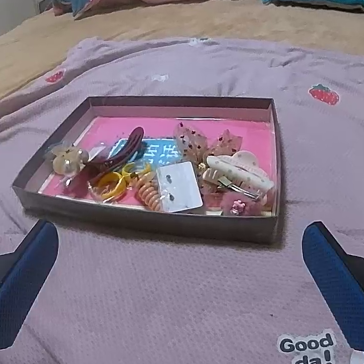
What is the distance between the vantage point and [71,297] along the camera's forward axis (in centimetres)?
26.6

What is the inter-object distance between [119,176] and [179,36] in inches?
24.31

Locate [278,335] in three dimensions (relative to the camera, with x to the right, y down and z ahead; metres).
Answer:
(0.078, 0.128, 0.222)

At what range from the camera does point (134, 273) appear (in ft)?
0.932

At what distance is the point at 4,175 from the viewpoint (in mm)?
407

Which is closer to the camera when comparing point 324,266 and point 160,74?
point 324,266

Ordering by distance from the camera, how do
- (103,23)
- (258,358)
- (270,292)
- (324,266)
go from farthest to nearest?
(103,23)
(270,292)
(258,358)
(324,266)

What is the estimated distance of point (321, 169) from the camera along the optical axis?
35.2 cm

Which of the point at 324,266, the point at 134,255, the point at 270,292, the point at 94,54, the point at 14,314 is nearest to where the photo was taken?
the point at 14,314

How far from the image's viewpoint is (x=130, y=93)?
1.788ft

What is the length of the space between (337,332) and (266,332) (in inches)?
2.37

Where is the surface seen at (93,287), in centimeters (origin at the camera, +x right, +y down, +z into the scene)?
(-8.3, 10.2, 27.4)

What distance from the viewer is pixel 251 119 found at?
44.8 cm

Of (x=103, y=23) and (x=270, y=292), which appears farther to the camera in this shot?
(x=103, y=23)

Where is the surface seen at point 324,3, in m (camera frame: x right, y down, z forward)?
(0.567, -0.678, 0.960)

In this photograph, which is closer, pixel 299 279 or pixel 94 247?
pixel 299 279

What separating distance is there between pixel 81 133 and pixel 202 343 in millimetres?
370

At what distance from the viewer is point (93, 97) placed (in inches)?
19.15

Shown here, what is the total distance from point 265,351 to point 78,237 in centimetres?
22.2

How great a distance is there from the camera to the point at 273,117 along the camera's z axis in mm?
403

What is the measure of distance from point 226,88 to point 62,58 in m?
0.529

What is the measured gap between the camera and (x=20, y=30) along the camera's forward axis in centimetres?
130.6

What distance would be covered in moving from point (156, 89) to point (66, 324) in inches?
16.74
